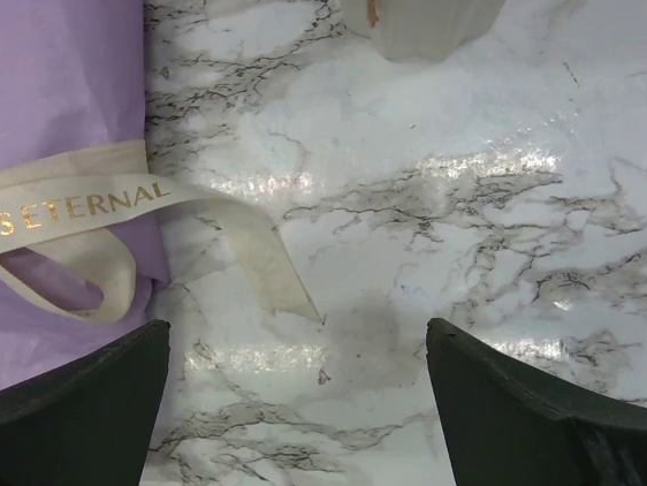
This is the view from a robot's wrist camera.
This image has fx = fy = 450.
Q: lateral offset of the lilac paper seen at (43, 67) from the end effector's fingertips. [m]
left: 0.109 m

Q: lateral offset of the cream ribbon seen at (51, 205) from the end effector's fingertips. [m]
left: 0.104 m

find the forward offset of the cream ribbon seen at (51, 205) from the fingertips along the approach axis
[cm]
about 6.3 cm

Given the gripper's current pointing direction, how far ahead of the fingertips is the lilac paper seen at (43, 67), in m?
about 0.110 m

